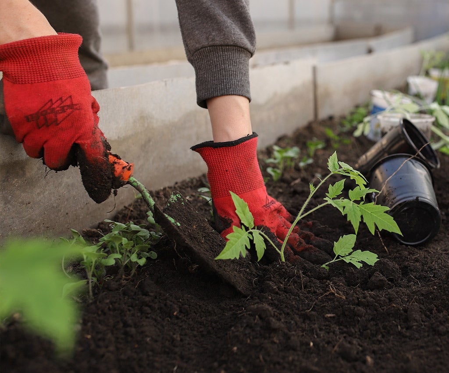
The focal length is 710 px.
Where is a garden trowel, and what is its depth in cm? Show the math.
Pixel: (188, 231)
Endpoints: (109, 157), (251, 288)
Size in pixels = √((251 − 109)² + (288 − 157)²) = 193 px
Actual size ≈ 23.8 cm
Distance from the camera = focal length × actual size ÷ size in pixels = 710 × 23.8 ÷ 193 = 87.6 cm
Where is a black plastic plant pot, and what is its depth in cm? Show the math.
Pixel: (407, 196)
Endpoints: (389, 156), (427, 240)
Size in pixels = √((427 − 389)² + (240 − 156)²) = 92 px
Actual size ≈ 13.0 cm
Distance from the camera = focal length × actual size ÷ size in pixels = 710 × 13.0 ÷ 92 = 100.3 cm
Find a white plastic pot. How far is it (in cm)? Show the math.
Pixel: (412, 118)
Endpoints: (379, 120), (432, 123)
Size in pixels = √((432 − 379)² + (123 − 120)²) = 53 px
Actual size ≈ 10.0 cm
Distance from the camera = focal length × actual size ÷ size in pixels = 710 × 10.0 ÷ 53 = 134.0 cm
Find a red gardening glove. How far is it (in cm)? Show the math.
Pixel: (248, 188)
Endpoints: (206, 142), (320, 260)
Size in pixels = √((320 − 206)² + (260 − 142)²) = 164 px
Actual size ≈ 22.2 cm
Distance from the camera = focal length × actual size ÷ size in pixels = 710 × 22.2 ÷ 164 = 96.1 cm
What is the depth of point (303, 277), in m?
0.88
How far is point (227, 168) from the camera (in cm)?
96.2
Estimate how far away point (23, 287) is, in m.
0.63
